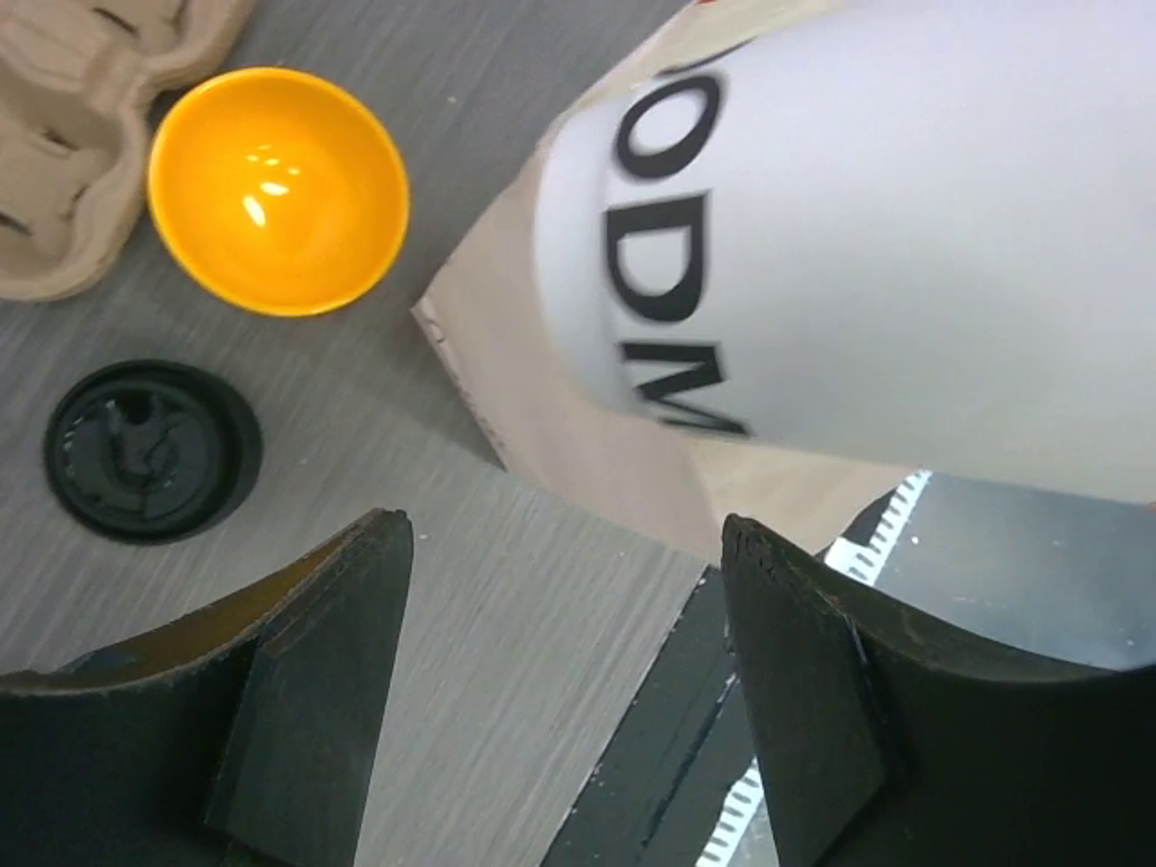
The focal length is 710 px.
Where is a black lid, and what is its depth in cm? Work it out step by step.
Position in the image: (154, 450)
Edge pixels: (154, 362), (154, 542)
Apparent size = 542 - 362 = 180 px
Actual size ≈ 8.5 cm
Depth = focal length · actual size / apparent size = 710 · 8.5 / 180 = 33.5 cm
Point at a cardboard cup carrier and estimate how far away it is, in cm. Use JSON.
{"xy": [85, 64], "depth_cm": 29.7}
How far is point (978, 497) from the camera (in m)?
0.544
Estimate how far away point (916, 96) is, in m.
0.080
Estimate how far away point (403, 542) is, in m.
0.144
